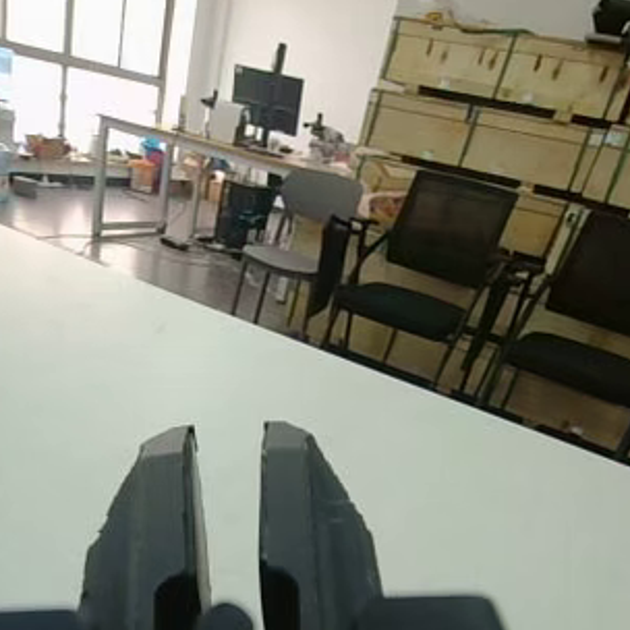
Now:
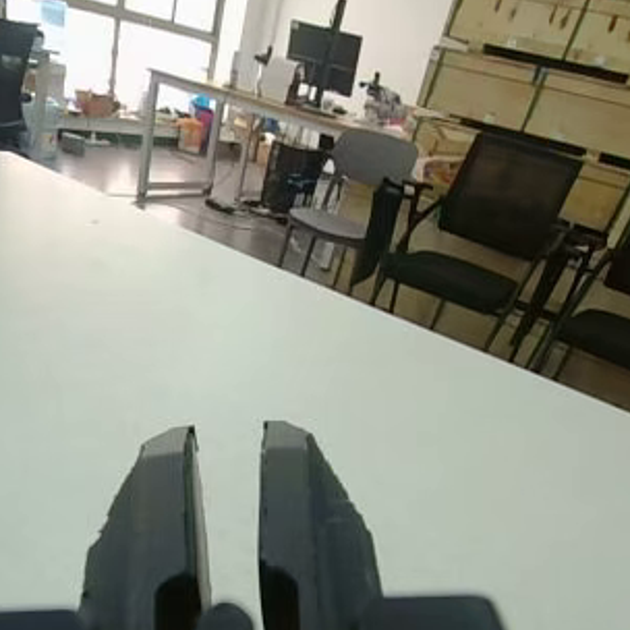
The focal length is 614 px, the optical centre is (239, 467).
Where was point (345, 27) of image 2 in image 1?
[286, 71]
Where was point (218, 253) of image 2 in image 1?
[175, 303]
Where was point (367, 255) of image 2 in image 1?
[320, 288]
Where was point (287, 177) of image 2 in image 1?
[238, 213]
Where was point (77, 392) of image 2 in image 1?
[44, 459]
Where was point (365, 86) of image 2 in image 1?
[309, 126]
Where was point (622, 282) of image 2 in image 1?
[562, 305]
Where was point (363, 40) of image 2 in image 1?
[305, 83]
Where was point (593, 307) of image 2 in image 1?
[537, 330]
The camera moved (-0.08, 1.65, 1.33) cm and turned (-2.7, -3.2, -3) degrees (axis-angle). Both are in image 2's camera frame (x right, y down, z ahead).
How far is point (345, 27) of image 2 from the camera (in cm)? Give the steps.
In image 1: (286, 71)
Lens distortion: small
Without the rotation = (286, 71) rotated by (2.7, 3.2, 3) degrees = (345, 30)
Parallax in y = 30 - 27 = 3 px, too small to triangulate
Depth by eye ≈ 425.3 cm
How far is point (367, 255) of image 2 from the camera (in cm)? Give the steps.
In image 1: (320, 288)
Lens distortion: small
Without the rotation = (320, 288) rotated by (2.7, 3.2, 3) degrees = (367, 260)
Parallax in y = 260 - 255 = 5 px, too small to triangulate
Depth by eye ≈ 255.8 cm
